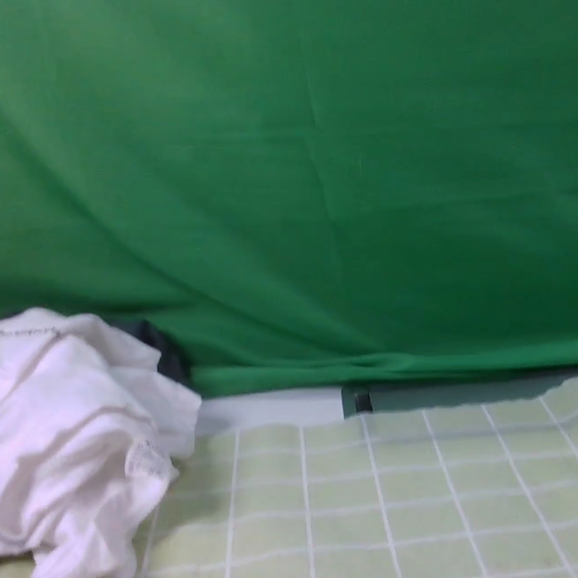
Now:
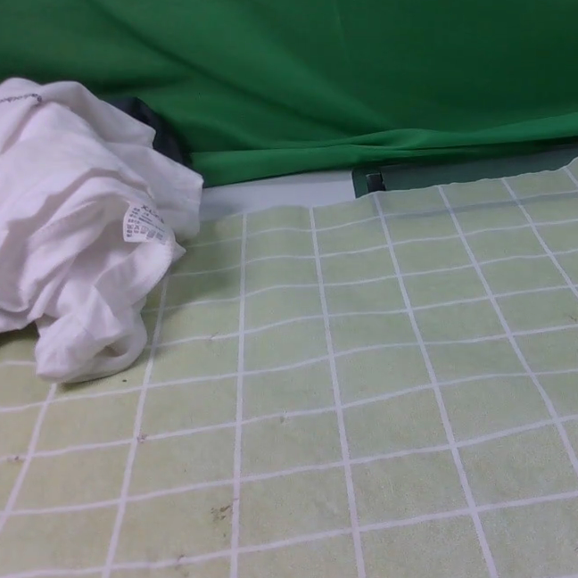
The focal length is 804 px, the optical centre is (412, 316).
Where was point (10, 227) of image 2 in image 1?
[20, 461]
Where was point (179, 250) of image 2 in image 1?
[174, 473]
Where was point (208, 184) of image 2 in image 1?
[205, 400]
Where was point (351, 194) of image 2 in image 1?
[340, 414]
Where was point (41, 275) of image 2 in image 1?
[43, 505]
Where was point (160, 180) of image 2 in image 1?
[161, 403]
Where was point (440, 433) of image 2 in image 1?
out of view
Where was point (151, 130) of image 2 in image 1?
[156, 353]
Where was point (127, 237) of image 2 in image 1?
[129, 473]
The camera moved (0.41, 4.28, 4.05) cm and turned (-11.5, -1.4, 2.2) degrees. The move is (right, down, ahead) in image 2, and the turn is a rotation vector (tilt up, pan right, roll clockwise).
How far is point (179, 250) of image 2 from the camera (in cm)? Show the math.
Same point in image 1: (174, 473)
Lens distortion: small
Corrected for the turn = (174, 473) rotated by (11.5, 1.4, -2.2) degrees = (203, 318)
Disparity in y = 318 − 250 = 68 px
Pixels from centre = 318 − 316 = 2 px
Depth = (focal length × move down − pixels from centre × move ahead) / disparity = (804 × 4.28 − 2 × 4.05) / 68 = (3441.12 − 8.1) / 68 = 3433.02 / 68 = 50.5 cm
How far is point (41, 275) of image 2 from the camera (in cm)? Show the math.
Same point in image 1: (43, 505)
Lens distortion: small
Corrected for the turn = (43, 505) rotated by (11.5, 1.4, -2.2) degrees = (80, 352)
Disparity in y = 352 − 275 = 77 px
Pixels from centre = 352 − 316 = 36 px
Depth = (focal length × move down − pixels from centre × move ahead) / disparity = (804 × 4.28 − 36 × 4.05) / 77 = (3441.12 − 145.8) / 77 = 3295.32 / 77 = 42.8 cm
